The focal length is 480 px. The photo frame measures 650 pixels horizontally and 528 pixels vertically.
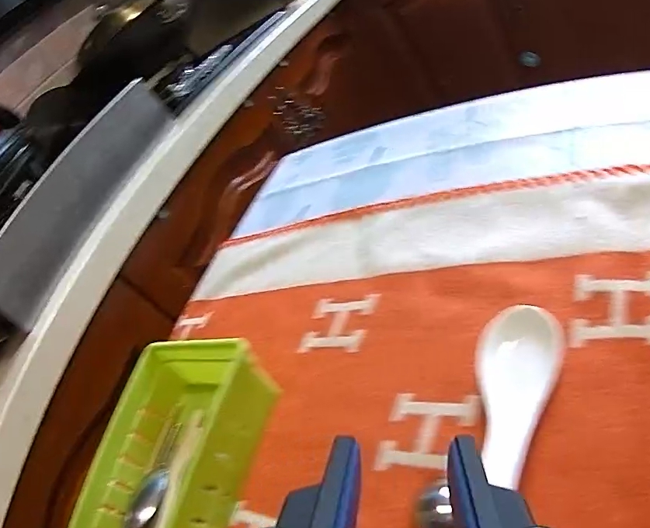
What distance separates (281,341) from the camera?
33.1 centimetres

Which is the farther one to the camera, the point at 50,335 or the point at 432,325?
the point at 50,335

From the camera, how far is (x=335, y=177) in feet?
1.500

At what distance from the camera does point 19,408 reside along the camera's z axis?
0.358m

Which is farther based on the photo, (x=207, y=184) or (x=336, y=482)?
(x=207, y=184)

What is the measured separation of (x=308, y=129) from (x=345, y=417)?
616mm

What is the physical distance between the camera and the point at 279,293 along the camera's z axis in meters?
0.371

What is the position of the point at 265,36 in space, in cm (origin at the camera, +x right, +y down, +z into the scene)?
(-11.6, -40.2, 76.9)

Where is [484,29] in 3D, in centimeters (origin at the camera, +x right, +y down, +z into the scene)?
(32.2, -52.1, 90.4)

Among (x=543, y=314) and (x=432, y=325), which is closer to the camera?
(x=543, y=314)

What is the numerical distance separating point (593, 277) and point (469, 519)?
0.184 m

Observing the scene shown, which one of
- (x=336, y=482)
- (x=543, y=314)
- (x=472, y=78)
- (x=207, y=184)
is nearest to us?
(x=336, y=482)

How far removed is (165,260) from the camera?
1.790 ft

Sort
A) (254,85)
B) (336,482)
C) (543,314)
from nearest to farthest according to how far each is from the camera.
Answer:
(336,482)
(543,314)
(254,85)

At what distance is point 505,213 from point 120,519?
0.345 m

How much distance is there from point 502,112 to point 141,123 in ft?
1.461

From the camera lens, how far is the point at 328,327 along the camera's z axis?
12.29 inches

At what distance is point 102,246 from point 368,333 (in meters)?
0.318

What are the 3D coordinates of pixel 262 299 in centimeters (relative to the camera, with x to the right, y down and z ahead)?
(-5.0, 2.8, 37.9)

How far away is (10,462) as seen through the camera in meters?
0.335

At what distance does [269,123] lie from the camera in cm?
72.0

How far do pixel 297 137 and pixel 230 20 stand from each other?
45.2cm

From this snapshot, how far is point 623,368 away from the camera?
0.586 feet
